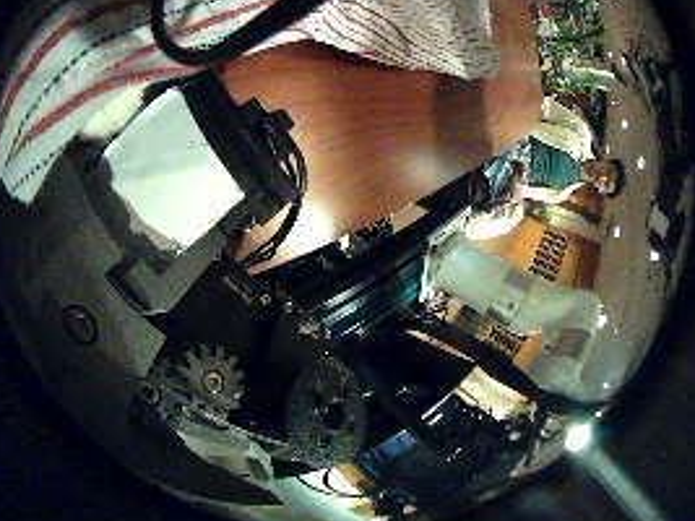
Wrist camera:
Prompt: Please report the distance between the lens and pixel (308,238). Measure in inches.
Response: ~4.5 inches

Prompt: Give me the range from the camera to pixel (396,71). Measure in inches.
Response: ~3.1 inches

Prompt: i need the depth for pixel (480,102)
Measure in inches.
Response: ~5.4 inches

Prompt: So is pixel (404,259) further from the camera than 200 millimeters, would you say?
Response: Yes

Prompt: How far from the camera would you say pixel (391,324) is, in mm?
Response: ~393 millimeters

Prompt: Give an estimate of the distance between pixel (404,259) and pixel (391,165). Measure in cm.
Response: ~19.1 centimeters

